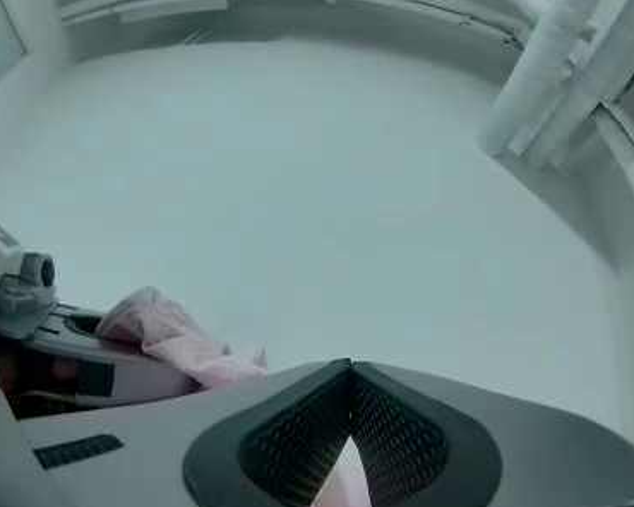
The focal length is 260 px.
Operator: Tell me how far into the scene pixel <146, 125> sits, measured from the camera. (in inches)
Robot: 32.0 inches
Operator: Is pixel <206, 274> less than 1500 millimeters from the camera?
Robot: yes
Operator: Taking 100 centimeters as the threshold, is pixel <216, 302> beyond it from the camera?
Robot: no
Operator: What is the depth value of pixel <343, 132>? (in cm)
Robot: 78.3 centimeters
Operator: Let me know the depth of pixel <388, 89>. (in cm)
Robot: 90.6 centimeters
